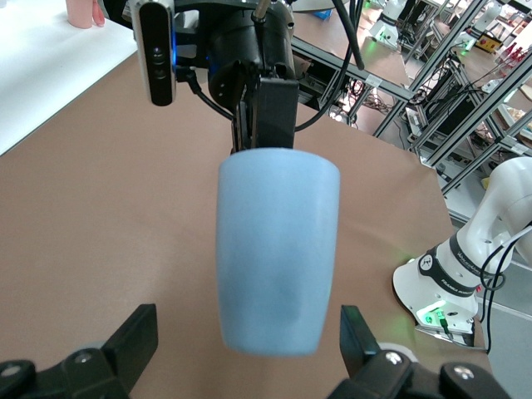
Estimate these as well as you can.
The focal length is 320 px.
In the wrist camera view, aligning the jaws with the light-blue cup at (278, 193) takes a move of 17 millimetres right and 63 millimetres up.
Seen from the camera, the light-blue cup lies at a depth of 230 millimetres.
